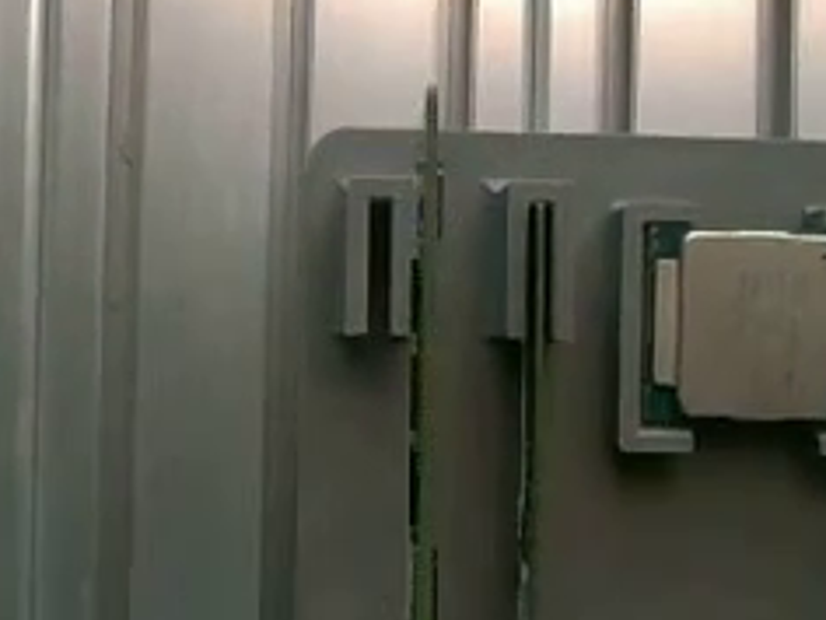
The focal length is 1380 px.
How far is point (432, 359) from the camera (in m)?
0.33
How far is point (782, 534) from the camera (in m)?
0.33
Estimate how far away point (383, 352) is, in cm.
32.9
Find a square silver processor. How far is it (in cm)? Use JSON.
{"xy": [754, 313], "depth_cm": 31.8}
